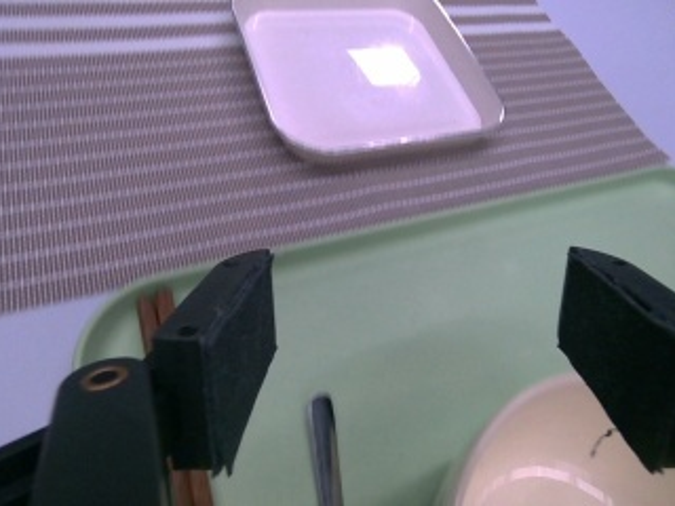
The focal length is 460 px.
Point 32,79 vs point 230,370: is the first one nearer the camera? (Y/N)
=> N.
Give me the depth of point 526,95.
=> 32.5 centimetres.
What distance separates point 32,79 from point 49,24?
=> 4.7 centimetres.
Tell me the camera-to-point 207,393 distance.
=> 6.8 centimetres.
